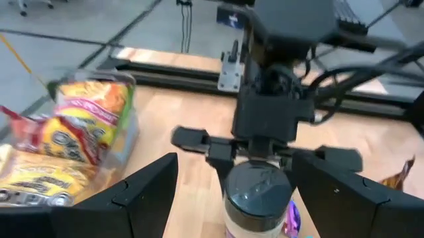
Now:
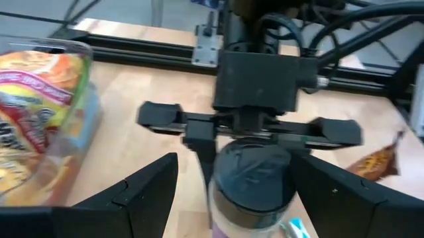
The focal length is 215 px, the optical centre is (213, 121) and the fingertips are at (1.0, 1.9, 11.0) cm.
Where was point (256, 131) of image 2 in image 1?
[268, 154]
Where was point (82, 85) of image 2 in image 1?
[126, 109]
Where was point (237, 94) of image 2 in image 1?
[249, 126]
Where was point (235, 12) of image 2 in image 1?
[253, 57]
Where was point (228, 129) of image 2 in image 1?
[245, 152]
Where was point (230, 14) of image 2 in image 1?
[249, 57]
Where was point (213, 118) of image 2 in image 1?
[232, 142]
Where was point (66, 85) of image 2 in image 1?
[114, 109]
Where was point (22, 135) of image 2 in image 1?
[83, 150]
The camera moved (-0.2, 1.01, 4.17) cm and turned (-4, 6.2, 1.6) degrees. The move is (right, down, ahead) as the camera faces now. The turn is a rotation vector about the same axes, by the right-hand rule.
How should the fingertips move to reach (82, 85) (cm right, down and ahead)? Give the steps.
Same point in image 1: (126, 109)
Lens distortion: small, but the shift is too small to rely on once the turn is undone
Depth by eye ~ 28.8 cm
Right of the camera ~ -17.8 cm
Down from the camera ~ -4.8 cm
From the fingertips = (right, down, depth) - fingertips = (-17.8, -4.8, 28.8) - (1.0, 1.9, 11.0) = (-18.8, -6.7, 17.8) cm
Would the fingertips close on that exact spot? no
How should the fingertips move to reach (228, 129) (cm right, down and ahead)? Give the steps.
Same point in image 1: (245, 152)
Lens distortion: small
Without the rotation = (245, 152) rotated by (4, -6.2, -1.6) degrees = (222, 136)
Disparity in y = 136 - 129 = 7 px, too small to triangulate
Depth by eye ~ 18.7 cm
Right of the camera = (x - centre x) * depth / focal length = (228 - 213) * 18.7 / 215 = 1.3 cm
Down from the camera = (y - centre y) * depth / focal length = (129 - 121) * 18.7 / 215 = 0.7 cm
From the fingertips = (right, down, depth) - fingertips = (1.3, 0.7, 18.7) - (1.0, 1.9, 11.0) = (0.3, -1.2, 7.7) cm
Would the fingertips close on that exact spot? no
